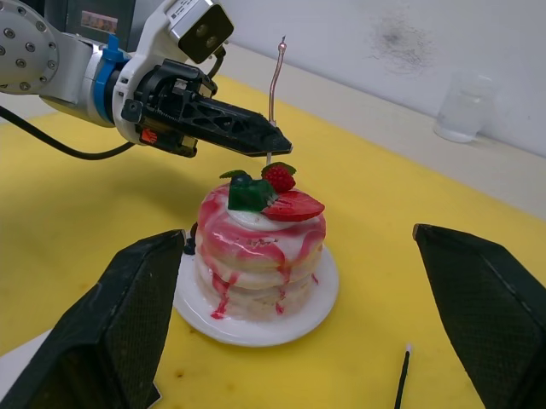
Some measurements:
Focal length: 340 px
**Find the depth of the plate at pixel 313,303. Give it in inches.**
Close to 8.6 inches.

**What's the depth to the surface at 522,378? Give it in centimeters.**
Estimated at 6.1 centimeters.

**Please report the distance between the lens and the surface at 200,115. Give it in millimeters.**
It's 213 millimeters away.

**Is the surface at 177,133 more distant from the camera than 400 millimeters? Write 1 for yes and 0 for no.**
0

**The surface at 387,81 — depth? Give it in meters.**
Estimated at 0.665 meters.

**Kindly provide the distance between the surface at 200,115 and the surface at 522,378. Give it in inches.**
Somewhere around 7.8 inches.

